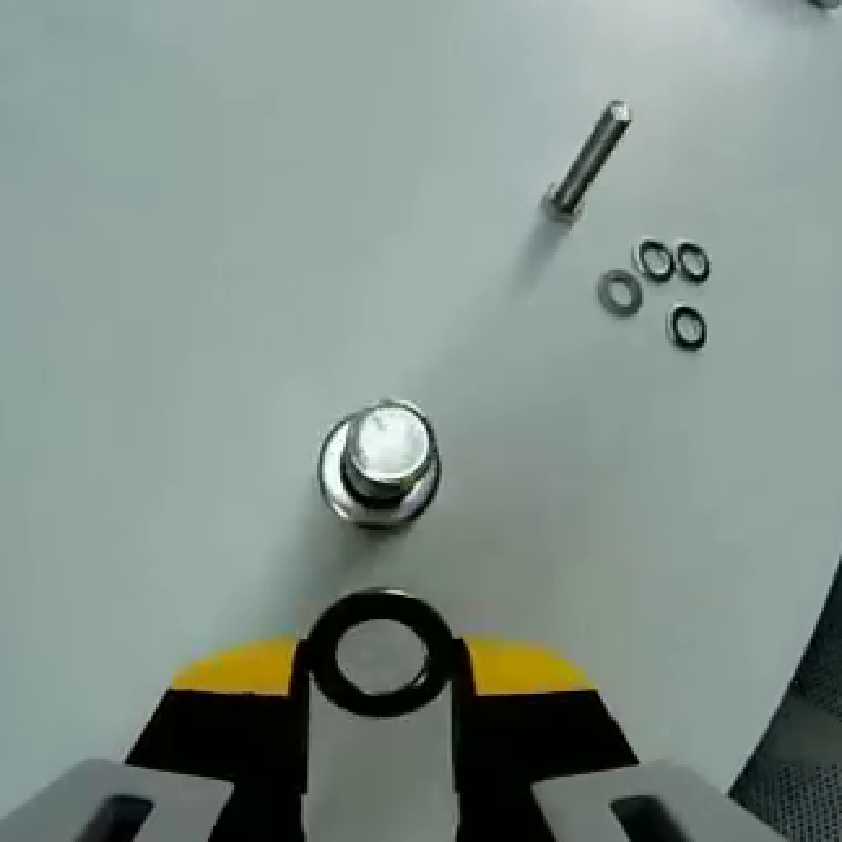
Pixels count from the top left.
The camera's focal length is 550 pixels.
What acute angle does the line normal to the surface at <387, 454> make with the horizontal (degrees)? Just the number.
83

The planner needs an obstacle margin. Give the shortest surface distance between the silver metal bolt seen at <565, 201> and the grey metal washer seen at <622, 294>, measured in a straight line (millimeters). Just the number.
25

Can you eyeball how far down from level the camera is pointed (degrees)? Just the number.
78

